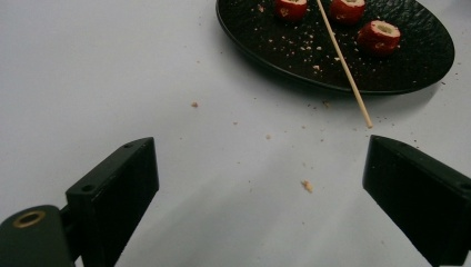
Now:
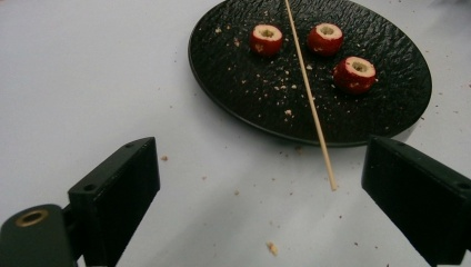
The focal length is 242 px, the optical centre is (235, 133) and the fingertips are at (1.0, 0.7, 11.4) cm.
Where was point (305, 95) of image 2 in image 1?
[330, 54]
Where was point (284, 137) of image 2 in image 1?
[316, 83]
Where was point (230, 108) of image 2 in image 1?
[262, 57]
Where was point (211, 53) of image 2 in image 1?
[237, 15]
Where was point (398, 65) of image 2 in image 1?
[419, 33]
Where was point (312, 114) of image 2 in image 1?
[343, 67]
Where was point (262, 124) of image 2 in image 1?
[294, 72]
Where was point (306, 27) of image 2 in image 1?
[326, 0]
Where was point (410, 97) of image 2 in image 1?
[433, 59]
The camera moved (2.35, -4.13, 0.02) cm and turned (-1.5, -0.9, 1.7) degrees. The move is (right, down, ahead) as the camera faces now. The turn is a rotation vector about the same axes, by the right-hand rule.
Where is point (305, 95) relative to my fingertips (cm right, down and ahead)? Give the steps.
Same point in image 1: (330, 54)
Lens distortion: small
Without the rotation = (330, 54) rotated by (1.5, 0.9, -1.7) degrees = (333, 44)
Disparity in y = 44 − 95 = -51 px
Pixels from centre = 44 − 133 = -89 px
Depth = (focal length × move down − pixels from centre × move ahead) ÷ disparity = (242 × (-4.13) − (-89) × 0.02) ÷ (-51) = (-999.46 − (-1.78)) ÷ (-51) = -997.68 ÷ (-51) = 19.6 cm
Right of the camera = (x − centre x) × depth ÷ focal length = (305 − 235) × 19.6 ÷ 242 = 5.7 cm
Down from the camera = (y − centre y) × depth ÷ focal length = (95 − 133) × 19.6 ÷ 242 = -3.1 cm
Offset = (right, down, depth) − fingertips = (5.7, -3.1, 19.6) − (1.0, 0.7, 11.4) = (4.7, -3.8, 8.2) cm
Between the fingers? no
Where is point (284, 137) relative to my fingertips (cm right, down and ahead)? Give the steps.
Same point in image 1: (316, 83)
Lens distortion: small
Without the rotation = (316, 83) rotated by (1.5, 0.9, -1.7) degrees = (319, 74)
Disparity in y = 74 − 137 = -63 px
Pixels from centre = 74 − 133 = -59 px
Depth = (focal length × move down − pixels from centre × move ahead) ÷ disparity = (242 × (-4.13) − (-59) × 0.02) ÷ (-63) = (-999.46 − (-1.18)) ÷ (-63) = -998.28 ÷ (-63) = 15.8 cm
Right of the camera = (x − centre x) × depth ÷ focal length = (284 − 235) × 15.8 ÷ 242 = 3.2 cm
Down from the camera = (y − centre y) × depth ÷ focal length = (137 − 133) × 15.8 ÷ 242 = 0.3 cm
Offset = (right, down, depth) − fingertips = (3.2, 0.3, 15.8) − (1.0, 0.7, 11.4) = (2.2, -0.4, 4.4) cm
Between the fingers? no
